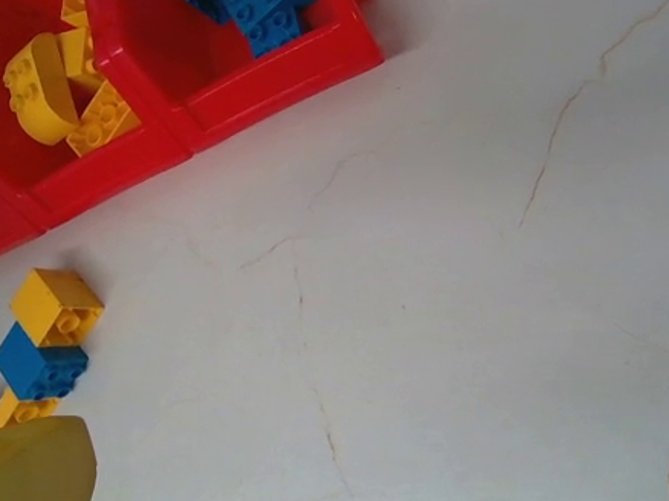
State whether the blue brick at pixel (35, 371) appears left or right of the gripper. left
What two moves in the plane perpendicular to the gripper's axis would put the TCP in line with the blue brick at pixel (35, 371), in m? 0.205 m to the left, then 0.161 m down
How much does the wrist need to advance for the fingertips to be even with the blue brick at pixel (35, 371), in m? 0.209 m
